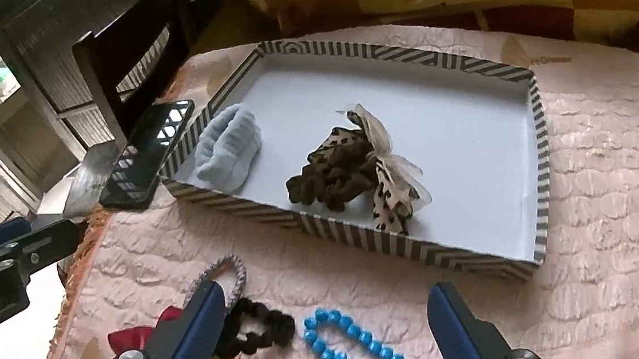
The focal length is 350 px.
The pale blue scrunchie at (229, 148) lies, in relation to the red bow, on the right side of it in the image.
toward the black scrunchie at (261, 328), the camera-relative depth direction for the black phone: closer
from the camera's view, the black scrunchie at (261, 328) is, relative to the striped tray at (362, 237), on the left.
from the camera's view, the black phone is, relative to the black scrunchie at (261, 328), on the left.
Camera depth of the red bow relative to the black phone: closer.
